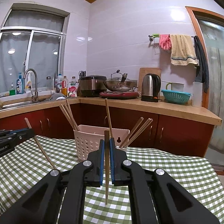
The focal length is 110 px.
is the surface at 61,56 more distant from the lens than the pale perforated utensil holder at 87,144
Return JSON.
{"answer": true}
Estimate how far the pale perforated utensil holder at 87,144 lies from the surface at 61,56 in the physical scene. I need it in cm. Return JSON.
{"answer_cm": 154.7}
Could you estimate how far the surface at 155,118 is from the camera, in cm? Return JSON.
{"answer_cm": 60.2}
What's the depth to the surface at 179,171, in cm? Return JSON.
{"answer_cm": 30.1}
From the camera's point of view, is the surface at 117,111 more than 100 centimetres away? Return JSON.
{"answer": false}
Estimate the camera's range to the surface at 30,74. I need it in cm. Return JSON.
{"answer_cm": 98.0}
